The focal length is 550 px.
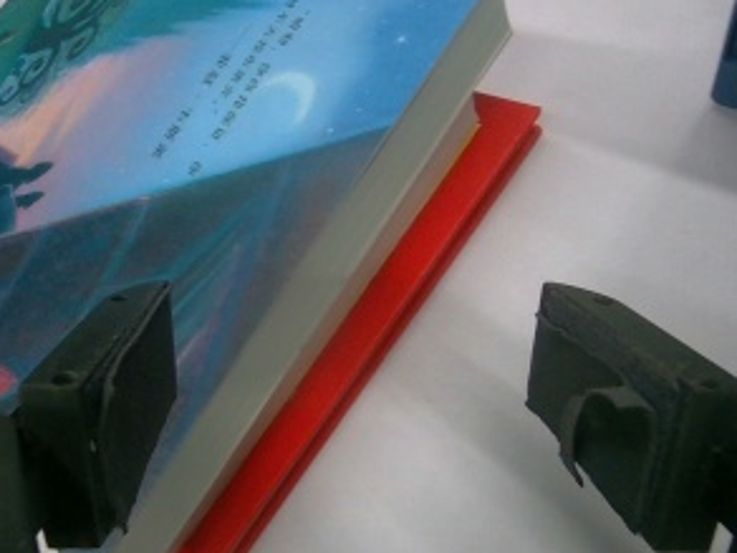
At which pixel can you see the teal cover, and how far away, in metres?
(185, 114), 0.159 metres

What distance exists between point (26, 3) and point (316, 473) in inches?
9.67

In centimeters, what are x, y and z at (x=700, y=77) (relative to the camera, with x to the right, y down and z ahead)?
(9.0, -5.4, 16.1)

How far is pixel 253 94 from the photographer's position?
152 millimetres

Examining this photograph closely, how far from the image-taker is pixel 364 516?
137 mm

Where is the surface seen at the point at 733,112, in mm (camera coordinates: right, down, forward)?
(93, -42, 153)

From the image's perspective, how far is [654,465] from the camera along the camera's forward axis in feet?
0.237

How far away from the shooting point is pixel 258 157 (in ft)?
0.461

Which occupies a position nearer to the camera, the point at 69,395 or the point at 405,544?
the point at 69,395

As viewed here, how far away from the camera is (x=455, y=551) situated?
127 mm

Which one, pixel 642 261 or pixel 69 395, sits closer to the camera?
pixel 69 395

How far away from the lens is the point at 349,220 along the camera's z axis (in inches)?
5.13

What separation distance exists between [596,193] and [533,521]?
0.281 ft

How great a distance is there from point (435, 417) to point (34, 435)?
0.328 feet

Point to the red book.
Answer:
(400, 279)

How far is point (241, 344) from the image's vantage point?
0.120 m

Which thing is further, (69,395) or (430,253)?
(430,253)

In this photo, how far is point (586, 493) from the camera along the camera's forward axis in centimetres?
12.5

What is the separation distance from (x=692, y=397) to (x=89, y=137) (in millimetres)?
176
